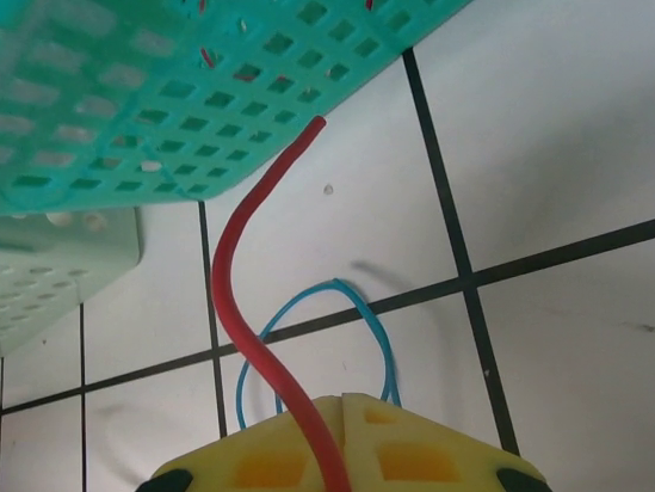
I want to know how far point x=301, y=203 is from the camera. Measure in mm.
Roughly 160 millimetres from the viewpoint.
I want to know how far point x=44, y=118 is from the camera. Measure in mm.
Roughly 95 millimetres from the viewpoint.
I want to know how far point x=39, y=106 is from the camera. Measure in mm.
Roughly 91 millimetres from the viewpoint.
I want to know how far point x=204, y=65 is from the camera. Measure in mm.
Roughly 103 millimetres from the viewpoint.
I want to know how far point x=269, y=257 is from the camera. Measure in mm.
Roughly 165 millimetres from the viewpoint.
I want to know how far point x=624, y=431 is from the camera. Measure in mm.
Roughly 96 millimetres from the viewpoint.
